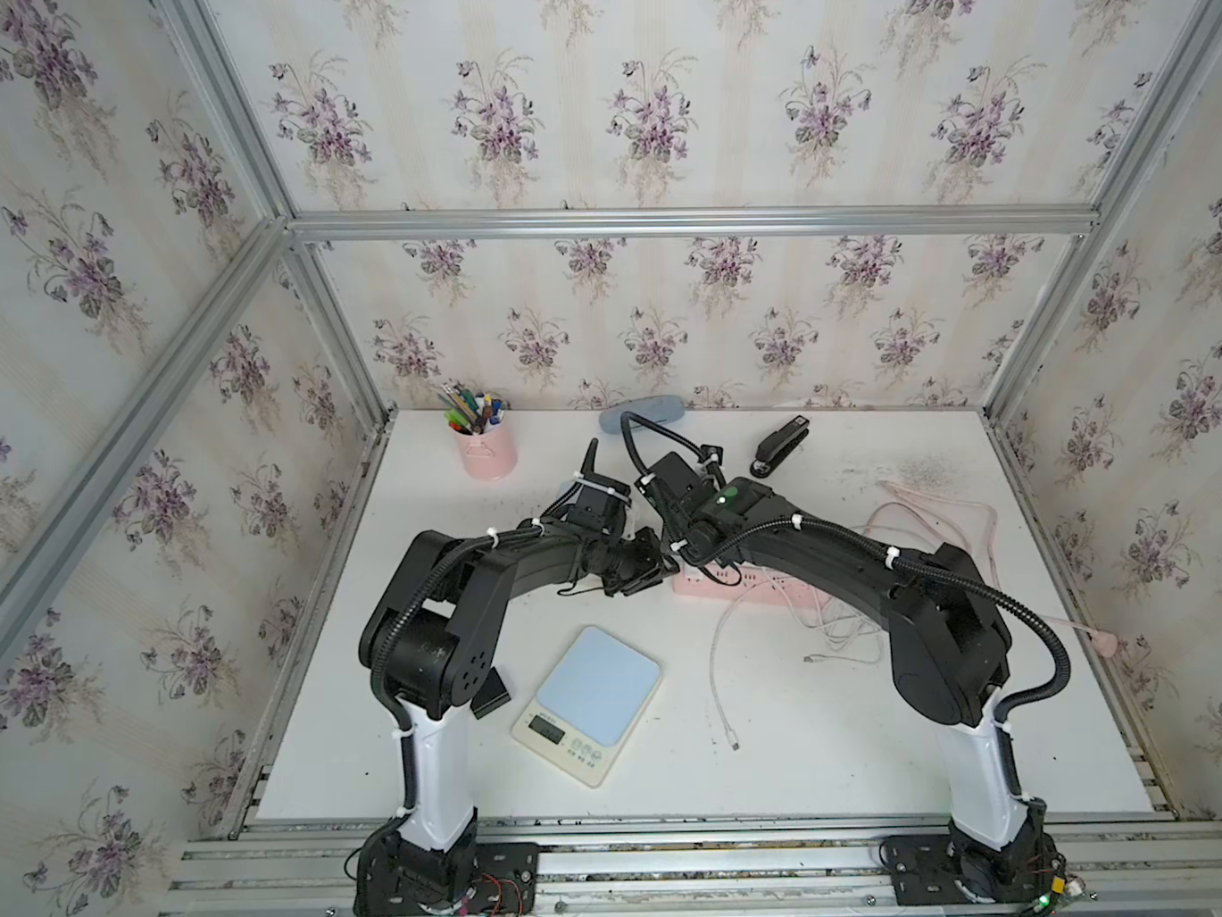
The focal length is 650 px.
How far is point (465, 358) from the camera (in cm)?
116.1
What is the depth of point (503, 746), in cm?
84.2
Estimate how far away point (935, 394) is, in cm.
125.3
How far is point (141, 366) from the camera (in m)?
0.715
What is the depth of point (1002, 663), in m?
0.558
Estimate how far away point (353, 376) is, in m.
1.146
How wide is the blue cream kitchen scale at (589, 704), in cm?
13.6
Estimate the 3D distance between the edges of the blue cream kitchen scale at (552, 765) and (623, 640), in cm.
17.8
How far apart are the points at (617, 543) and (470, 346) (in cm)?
50.9
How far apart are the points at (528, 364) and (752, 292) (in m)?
0.418
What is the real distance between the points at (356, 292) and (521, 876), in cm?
88.8
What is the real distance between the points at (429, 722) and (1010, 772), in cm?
51.2
